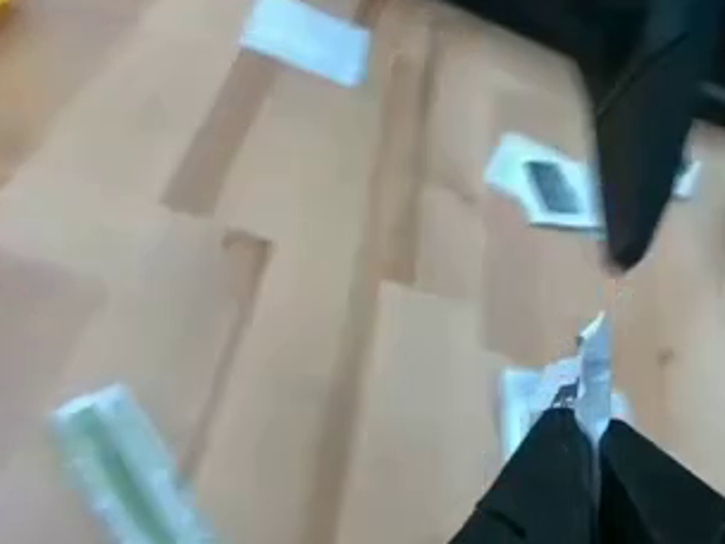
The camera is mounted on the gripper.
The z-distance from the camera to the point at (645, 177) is 12.5 cm.
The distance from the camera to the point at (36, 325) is 25.5 cm.
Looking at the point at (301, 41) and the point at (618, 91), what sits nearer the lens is the point at (618, 91).
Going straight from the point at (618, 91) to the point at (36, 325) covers 19.0 cm.
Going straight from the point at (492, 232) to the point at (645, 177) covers 23.6 cm.
